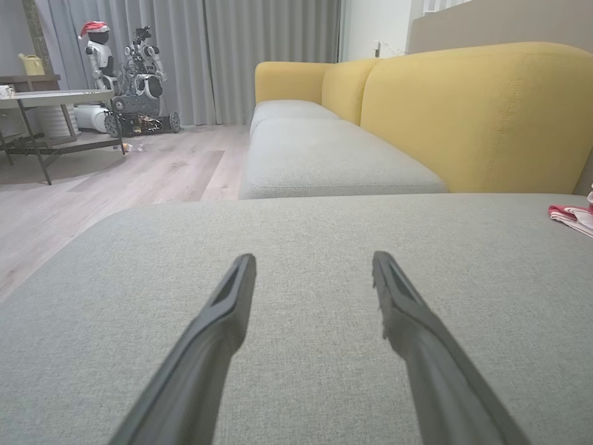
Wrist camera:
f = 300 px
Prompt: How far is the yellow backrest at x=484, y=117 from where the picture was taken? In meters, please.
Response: around 0.728m

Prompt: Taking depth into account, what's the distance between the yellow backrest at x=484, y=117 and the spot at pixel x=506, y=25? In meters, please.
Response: around 0.624m

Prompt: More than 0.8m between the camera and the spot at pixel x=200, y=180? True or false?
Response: true

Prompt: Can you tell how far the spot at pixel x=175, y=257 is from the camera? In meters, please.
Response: around 0.381m

